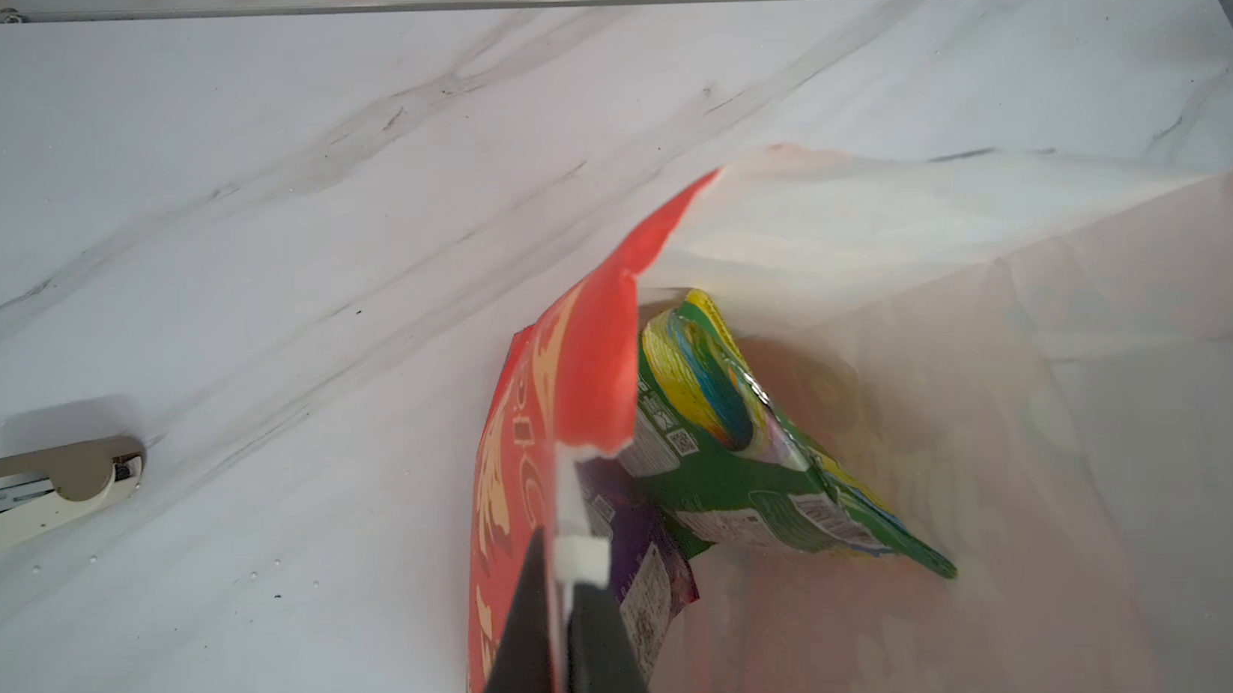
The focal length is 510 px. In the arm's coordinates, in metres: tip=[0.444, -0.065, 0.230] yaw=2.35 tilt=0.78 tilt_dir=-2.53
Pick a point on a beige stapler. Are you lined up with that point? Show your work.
Beige stapler: pixel (59, 495)
Spot straight below the gripper: (505, 474)
Error right in the image ≈ -0.216 m
Error up in the image ≈ -0.005 m
Image right, in the arm's axes = (cos(yaw), sin(yaw)) = (cos(2.35), sin(2.35)) = (-0.703, 0.711)
Image up, in the arm's axes = (-sin(yaw), cos(yaw)) = (-0.711, -0.703)
Move = error right * image right + error up * image up = -0.216 * (-0.703, 0.711) + (-0.005) * (-0.711, -0.703) = (0.155, -0.150) m
Target = tip + move = (0.444, -0.065) + (0.155, -0.150) = (0.599, -0.215) m
Distance to move = sqrt(0.155^2 + (-0.150)^2) = 0.216 m
Lined up (within 0.02 m)? 0.216 >= 0.02, so no
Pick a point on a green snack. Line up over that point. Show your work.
Green snack: pixel (731, 456)
Spot straight below the gripper: (505, 474)
Error right in the image ≈ 0.071 m
Error up in the image ≈ 0.014 m
Image right, in the arm's axes = (cos(yaw), sin(yaw)) = (cos(2.35), sin(2.35)) = (-0.703, 0.711)
Image up, in the arm's axes = (-sin(yaw), cos(yaw)) = (-0.711, -0.703)
Move = error right * image right + error up * image up = 0.071 * (-0.703, 0.711) + 0.014 * (-0.711, -0.703) = (-0.060, 0.041) m
Target = tip + move = (0.444, -0.065) + (-0.060, 0.041) = (0.384, -0.024) m
Distance to move = sqrt((-0.060)^2 + 0.041^2) = 0.073 m
Lined up to begin with (within 0.02 m)? 0.073 >= 0.02, so no
